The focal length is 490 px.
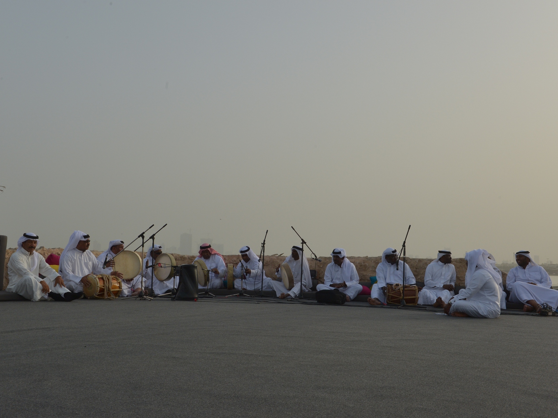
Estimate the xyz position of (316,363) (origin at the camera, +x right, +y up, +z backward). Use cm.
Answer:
(24, -100, -313)

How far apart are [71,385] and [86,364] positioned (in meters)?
0.50

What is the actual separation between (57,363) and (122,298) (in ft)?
21.2

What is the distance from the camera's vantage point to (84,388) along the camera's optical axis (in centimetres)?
242

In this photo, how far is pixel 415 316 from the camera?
21.5 ft

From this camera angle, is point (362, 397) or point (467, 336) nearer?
point (362, 397)

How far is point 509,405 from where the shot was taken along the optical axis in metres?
2.32

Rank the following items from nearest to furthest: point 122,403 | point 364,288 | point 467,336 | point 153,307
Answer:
point 122,403
point 467,336
point 153,307
point 364,288

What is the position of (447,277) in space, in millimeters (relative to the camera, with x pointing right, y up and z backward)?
(3346, -1365, -9733)

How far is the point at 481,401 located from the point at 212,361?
1.59 meters

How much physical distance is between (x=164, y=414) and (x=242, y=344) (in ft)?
5.70

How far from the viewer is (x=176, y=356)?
10.7 ft

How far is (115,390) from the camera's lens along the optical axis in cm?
239

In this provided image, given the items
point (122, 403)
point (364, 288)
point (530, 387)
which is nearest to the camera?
point (122, 403)

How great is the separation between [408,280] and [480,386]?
735 centimetres

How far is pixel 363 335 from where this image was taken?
176 inches

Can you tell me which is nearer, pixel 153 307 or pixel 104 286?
pixel 153 307

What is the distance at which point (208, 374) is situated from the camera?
9.03ft

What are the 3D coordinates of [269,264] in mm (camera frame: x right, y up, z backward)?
(-243, -1455, -12669)

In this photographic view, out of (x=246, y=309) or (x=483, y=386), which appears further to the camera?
(x=246, y=309)

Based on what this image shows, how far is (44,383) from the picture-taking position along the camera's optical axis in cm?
249

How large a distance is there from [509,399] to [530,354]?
147cm

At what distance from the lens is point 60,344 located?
3.61m
